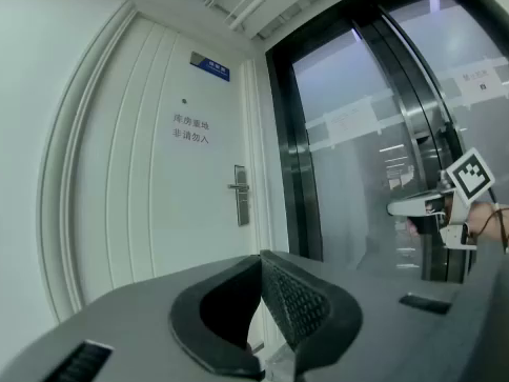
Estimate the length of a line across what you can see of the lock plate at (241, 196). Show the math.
Real size: about 33.8 cm
Opposite edges: (238, 165), (239, 225)
Apparent size = sqrt((239 - 238)^2 + (225 - 165)^2) = 60 px
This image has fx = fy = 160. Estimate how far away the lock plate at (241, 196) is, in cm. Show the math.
Distance from the camera = focal length * real size / apparent size = 160 * 33.8 / 60 = 90.1 cm
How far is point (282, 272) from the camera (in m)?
0.08
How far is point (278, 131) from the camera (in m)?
1.21
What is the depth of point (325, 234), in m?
1.01
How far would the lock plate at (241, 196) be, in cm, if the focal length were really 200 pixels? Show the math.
Distance from the camera = focal length * real size / apparent size = 200 * 33.8 / 60 = 112.7 cm
